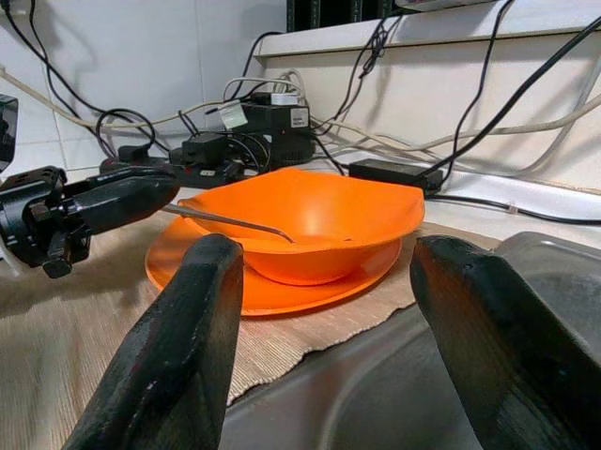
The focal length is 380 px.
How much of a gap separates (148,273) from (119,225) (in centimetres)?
6.8

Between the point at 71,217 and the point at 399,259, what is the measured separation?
0.25 m

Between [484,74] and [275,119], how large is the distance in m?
0.35

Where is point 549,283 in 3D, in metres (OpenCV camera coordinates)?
(0.219, 0.057, 0.325)

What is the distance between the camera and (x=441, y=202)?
506 millimetres

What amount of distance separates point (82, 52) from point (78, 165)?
208 millimetres

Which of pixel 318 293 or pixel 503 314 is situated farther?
pixel 318 293

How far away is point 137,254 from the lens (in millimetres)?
352

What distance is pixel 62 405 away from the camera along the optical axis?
187 millimetres

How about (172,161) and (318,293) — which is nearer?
(318,293)

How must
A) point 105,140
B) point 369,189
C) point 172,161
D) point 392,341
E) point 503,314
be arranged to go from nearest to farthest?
point 503,314, point 392,341, point 369,189, point 172,161, point 105,140

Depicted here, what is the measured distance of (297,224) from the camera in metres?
0.38

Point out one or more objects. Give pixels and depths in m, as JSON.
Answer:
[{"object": "fork handle", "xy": [227, 220], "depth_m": 0.295}]

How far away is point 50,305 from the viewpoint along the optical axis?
0.901 ft

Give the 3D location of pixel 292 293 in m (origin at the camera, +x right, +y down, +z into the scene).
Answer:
(-0.007, 0.056, 0.276)

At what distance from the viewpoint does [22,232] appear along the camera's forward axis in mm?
217

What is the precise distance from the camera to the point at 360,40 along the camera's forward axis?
1.955ft

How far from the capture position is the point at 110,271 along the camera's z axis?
322 mm
